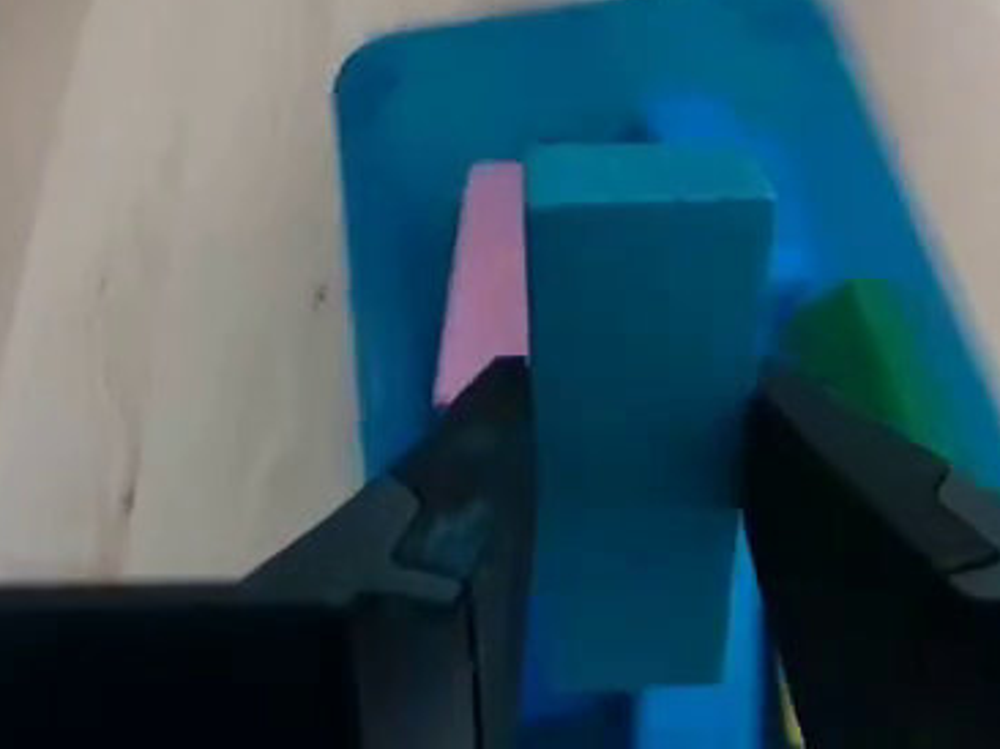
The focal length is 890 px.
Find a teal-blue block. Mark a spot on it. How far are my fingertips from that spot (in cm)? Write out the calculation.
Where the fingertips would meet: pixel (627, 408), depth ≈ 10.9 cm
Teal-blue block: pixel (651, 214), depth ≈ 8.2 cm
Forward = object depth - fingertip depth = 8.2 - 10.9 = -2.7 cm
Right of the fingertips ≈ 0.0 cm
Down from the fingertips ≈ -2.3 cm
Distance = √(forward² + right² + down²) = √((-2.7)² + 0.0² + (-2.3)²) = 3.5 cm
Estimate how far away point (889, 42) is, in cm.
29.4
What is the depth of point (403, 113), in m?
0.229
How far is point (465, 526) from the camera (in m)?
0.065
